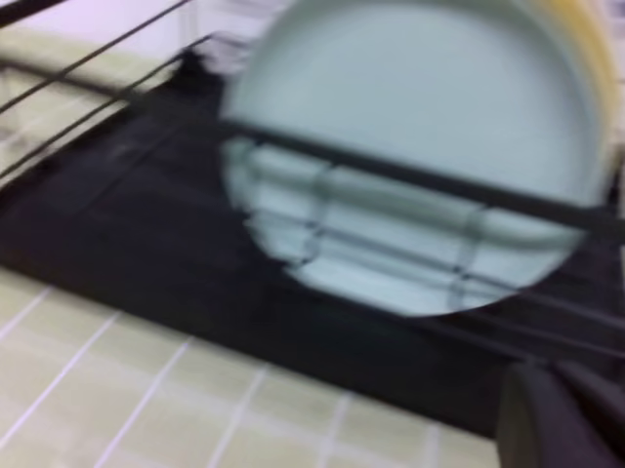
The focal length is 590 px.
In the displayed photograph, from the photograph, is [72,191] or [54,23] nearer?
[72,191]

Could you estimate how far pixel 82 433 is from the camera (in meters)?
0.309

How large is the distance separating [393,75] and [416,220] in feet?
0.283

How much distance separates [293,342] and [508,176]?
0.154 metres

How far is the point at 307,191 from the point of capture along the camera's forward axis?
14.87 inches

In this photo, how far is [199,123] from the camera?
30.7 cm

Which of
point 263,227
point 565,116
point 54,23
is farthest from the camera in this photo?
point 54,23

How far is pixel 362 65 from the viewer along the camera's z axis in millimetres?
336

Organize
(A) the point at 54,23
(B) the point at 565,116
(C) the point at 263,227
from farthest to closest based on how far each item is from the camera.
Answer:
(A) the point at 54,23
(C) the point at 263,227
(B) the point at 565,116

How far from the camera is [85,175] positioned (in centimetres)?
46.9

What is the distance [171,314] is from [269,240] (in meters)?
0.080

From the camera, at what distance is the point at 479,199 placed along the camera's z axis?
0.916ft

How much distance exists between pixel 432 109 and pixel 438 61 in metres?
0.025

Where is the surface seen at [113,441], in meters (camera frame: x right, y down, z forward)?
(-0.097, 0.098, 0.307)

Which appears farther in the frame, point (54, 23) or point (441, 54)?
point (54, 23)

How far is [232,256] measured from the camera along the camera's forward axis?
1.341ft

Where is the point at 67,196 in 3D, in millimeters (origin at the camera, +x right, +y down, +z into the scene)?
(-175, -41, 447)

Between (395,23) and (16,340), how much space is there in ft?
0.920

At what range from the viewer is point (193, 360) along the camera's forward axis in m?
0.349

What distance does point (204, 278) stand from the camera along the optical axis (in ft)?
1.286

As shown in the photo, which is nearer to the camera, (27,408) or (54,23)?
(27,408)

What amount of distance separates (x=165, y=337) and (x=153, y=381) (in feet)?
0.104

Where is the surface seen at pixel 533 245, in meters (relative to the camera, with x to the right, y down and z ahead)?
(0.130, -0.004, 0.336)
